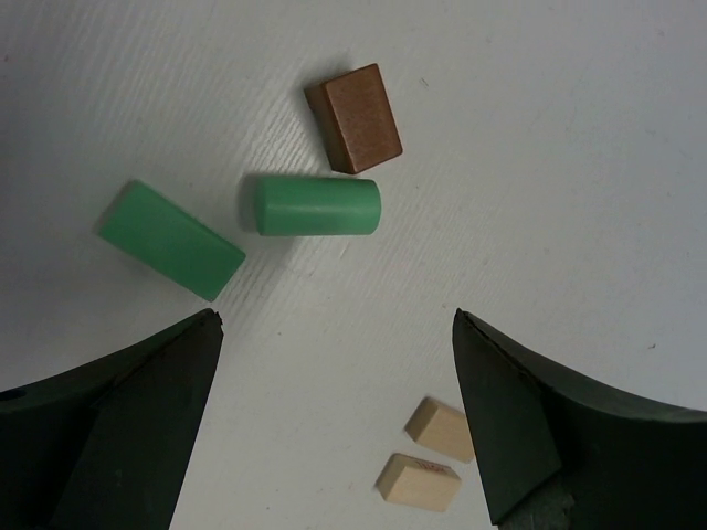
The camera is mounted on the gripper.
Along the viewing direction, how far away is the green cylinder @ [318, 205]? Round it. 0.21 metres
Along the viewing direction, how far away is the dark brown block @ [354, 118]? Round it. 0.20 metres
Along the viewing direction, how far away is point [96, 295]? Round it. 0.21 metres
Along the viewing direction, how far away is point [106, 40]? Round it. 0.18 metres
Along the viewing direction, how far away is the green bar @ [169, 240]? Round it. 0.20 metres
